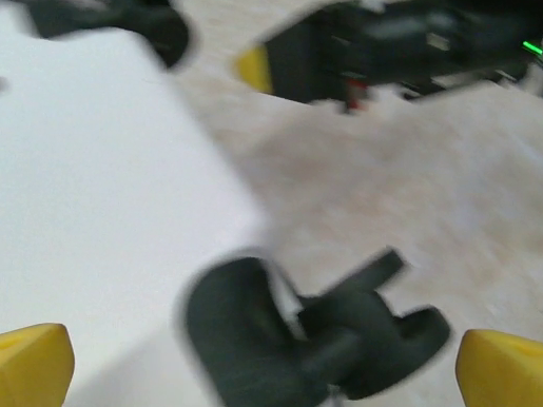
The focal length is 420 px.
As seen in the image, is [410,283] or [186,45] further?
[410,283]

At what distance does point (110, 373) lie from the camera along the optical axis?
0.138m

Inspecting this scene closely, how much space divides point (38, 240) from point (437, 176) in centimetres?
37.6

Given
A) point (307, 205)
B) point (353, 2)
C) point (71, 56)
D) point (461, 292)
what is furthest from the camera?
point (307, 205)

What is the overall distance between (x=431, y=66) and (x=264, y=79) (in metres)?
0.110

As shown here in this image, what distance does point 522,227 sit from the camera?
0.396 m

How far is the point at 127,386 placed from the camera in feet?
0.449

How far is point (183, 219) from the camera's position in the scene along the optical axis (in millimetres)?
166

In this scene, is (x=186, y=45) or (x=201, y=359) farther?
(x=186, y=45)

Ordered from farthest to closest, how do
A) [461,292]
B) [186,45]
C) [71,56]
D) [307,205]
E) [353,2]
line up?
[307,205] → [461,292] → [186,45] → [353,2] → [71,56]

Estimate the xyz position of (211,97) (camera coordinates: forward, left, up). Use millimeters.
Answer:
(491, 72, 126)

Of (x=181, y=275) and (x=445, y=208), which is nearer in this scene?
(x=181, y=275)

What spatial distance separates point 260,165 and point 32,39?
25.2cm

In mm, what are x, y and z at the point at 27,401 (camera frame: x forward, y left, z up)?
(78, 46, -38)

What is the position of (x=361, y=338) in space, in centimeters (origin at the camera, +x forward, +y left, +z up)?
(16.1, -3.4, -5.2)

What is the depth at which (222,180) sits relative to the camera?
17.6 cm

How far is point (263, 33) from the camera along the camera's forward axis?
550mm

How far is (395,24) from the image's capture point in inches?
10.14

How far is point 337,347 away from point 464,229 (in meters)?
0.289

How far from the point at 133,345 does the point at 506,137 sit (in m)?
0.450

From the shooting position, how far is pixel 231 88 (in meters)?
0.499

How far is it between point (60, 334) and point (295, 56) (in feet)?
0.766

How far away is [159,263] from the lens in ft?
0.513
